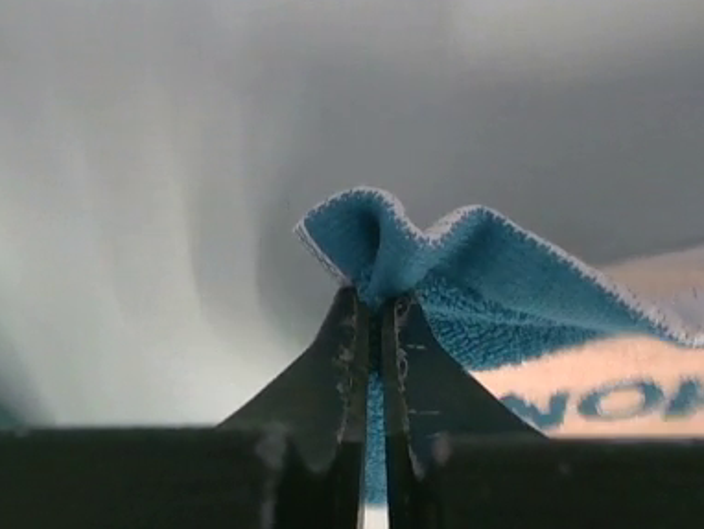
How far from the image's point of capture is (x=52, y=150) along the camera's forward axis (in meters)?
0.191

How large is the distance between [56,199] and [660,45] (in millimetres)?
170

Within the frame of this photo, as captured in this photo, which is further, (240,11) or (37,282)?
(37,282)

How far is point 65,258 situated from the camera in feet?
0.690

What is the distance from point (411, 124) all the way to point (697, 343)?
10.4cm

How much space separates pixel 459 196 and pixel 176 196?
80mm

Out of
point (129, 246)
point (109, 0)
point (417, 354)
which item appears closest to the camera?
point (417, 354)

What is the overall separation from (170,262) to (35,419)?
0.263 ft

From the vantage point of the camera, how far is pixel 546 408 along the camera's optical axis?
20.9cm

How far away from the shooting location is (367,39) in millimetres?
178

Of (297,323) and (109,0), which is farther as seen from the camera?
(297,323)

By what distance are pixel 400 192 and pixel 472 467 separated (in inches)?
6.81

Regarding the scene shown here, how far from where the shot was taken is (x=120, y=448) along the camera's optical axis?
0.034m

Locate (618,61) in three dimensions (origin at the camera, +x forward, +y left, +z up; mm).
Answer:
(184, -71, 54)

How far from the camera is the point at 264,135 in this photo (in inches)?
7.53

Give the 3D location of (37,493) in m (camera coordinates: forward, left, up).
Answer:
(0.033, 0.014, -0.010)

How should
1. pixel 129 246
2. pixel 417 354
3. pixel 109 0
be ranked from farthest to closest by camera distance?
pixel 129 246
pixel 109 0
pixel 417 354

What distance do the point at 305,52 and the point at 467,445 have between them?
0.522 ft

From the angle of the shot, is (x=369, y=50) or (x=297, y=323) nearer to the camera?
(x=369, y=50)

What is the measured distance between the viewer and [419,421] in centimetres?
7.8

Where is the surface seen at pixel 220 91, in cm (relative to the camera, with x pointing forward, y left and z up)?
(18.4, 3.4, 4.5)

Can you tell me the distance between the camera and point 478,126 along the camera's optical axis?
192 mm

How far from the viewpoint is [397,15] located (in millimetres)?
175
